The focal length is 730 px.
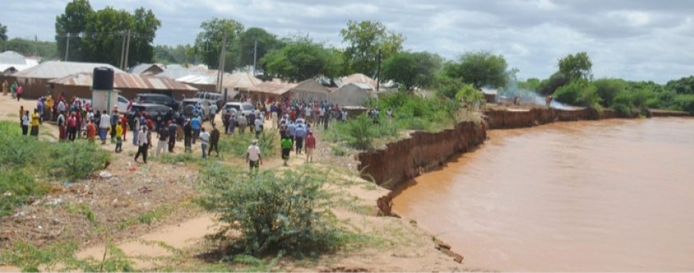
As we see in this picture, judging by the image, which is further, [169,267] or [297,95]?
[297,95]

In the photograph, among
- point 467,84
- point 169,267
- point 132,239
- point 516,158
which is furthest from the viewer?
point 467,84

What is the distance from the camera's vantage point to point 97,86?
2708cm

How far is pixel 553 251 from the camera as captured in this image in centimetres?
1961

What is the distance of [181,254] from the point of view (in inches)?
499

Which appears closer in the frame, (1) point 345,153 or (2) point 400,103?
(1) point 345,153

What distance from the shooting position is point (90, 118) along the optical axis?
24.7 meters

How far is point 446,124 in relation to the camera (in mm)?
40406

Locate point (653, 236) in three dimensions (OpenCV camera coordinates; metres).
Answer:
(9.26, 3.02, 22.11)

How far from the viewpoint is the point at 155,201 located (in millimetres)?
16859

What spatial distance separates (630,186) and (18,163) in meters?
25.2

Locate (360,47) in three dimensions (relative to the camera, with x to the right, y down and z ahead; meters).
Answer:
(1.36, -9.22, 75.94)

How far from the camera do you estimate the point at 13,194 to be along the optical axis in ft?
52.4

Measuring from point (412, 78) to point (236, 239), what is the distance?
52.3 meters

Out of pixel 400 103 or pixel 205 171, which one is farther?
pixel 400 103

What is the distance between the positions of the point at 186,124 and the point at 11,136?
534cm

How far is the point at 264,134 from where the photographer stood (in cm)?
2658

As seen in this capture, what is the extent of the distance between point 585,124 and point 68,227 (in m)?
69.7

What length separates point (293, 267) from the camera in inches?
446

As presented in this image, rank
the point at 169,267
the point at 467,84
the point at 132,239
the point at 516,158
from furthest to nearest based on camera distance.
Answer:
the point at 467,84
the point at 516,158
the point at 132,239
the point at 169,267

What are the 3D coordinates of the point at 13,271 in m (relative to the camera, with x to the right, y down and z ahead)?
(-5.27, 2.13, 11.55)

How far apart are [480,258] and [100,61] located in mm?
61085

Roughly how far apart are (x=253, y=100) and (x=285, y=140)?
27.1 m
